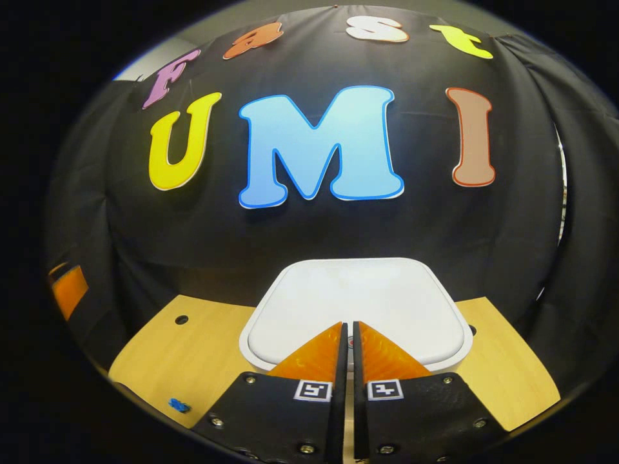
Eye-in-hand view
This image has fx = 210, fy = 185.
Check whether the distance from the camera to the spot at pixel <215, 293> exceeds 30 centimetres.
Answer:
Yes
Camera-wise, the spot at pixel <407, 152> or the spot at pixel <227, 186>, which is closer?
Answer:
The spot at pixel <407, 152>
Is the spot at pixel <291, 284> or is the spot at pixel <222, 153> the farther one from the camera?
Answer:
The spot at pixel <222, 153>
